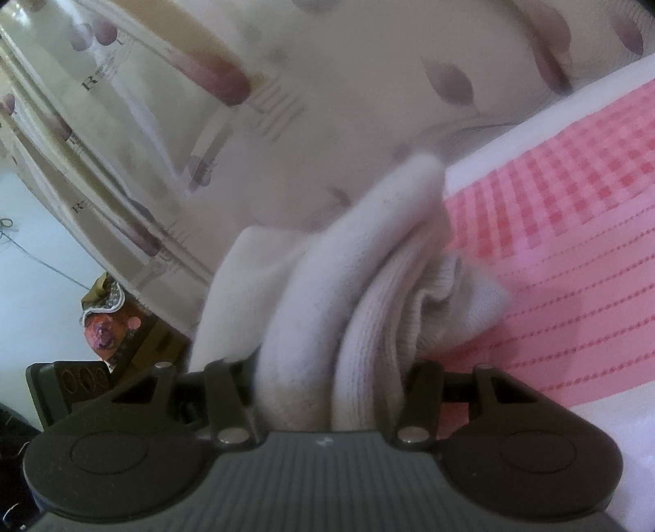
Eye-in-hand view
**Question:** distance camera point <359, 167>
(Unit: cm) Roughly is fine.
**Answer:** Roughly 48 centimetres.

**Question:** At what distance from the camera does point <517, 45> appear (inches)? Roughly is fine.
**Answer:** 10 inches from the camera.

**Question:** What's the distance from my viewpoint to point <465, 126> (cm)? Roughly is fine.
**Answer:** I'd estimate 37 centimetres.

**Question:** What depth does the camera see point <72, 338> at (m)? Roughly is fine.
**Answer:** I'd estimate 1.17 metres.

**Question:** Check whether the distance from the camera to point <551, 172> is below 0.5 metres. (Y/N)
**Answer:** Y

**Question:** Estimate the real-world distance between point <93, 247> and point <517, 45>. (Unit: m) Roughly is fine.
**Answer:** Estimated: 1.37 metres.

